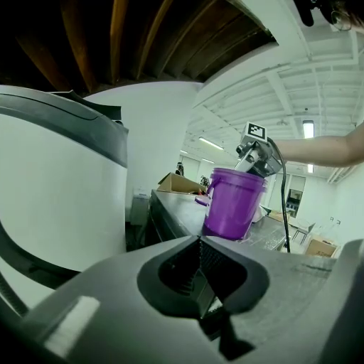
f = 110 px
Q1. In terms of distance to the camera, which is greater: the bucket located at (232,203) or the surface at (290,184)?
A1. surface at (290,184)

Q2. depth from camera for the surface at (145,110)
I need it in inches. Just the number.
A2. 47.5

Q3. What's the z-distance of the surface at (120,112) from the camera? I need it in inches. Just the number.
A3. 12.5

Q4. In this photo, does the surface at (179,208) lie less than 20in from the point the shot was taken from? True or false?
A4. true

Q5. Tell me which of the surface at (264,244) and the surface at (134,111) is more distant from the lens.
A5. surface at (134,111)

